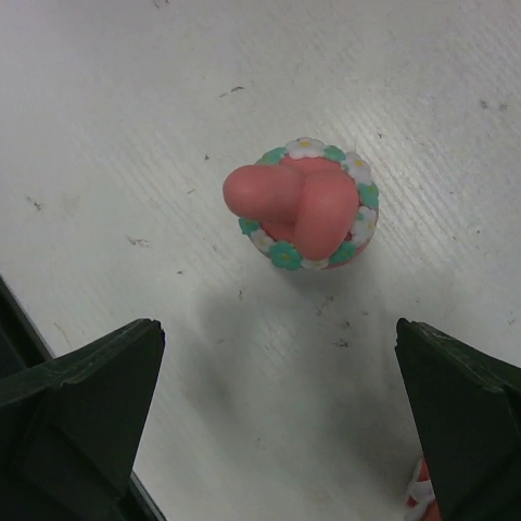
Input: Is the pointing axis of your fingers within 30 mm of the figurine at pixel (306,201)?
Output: no
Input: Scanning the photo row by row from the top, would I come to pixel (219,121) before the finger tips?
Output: yes
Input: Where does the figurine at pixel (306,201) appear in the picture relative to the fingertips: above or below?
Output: above
